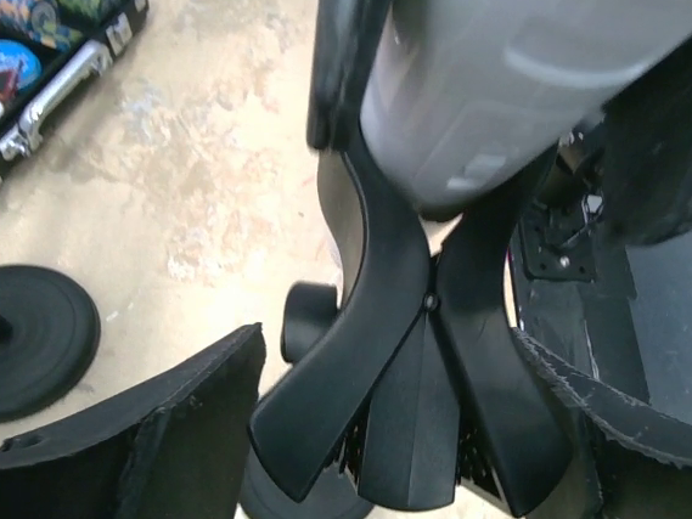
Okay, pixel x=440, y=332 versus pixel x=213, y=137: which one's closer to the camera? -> Going with pixel x=440, y=332.
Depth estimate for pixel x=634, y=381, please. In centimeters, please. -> About 42.8 cm from the camera.
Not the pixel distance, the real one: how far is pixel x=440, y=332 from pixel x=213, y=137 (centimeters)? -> That's roughly 43.9 cm.
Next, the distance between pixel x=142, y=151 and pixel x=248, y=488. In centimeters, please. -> Just about 29.3 cm.
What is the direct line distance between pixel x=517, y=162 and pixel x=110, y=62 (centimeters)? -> They're about 48.6 cm apart.
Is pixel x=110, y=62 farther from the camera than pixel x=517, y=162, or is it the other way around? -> That would be pixel x=110, y=62.
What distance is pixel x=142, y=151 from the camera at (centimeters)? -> The camera is 47.3 cm from pixel x=142, y=151.
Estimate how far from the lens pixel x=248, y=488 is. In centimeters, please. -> Roughly 35.9 cm.
